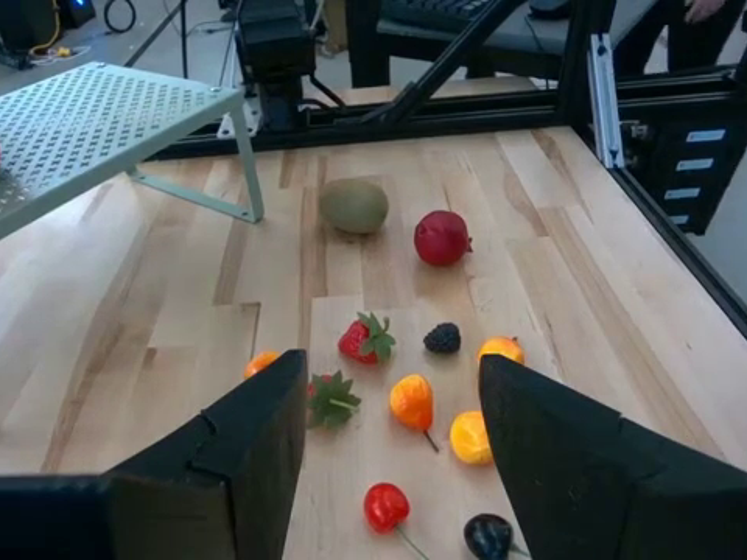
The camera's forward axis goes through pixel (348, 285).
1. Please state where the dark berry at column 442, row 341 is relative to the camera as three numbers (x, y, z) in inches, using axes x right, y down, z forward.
2.7, 1.6, 14.3
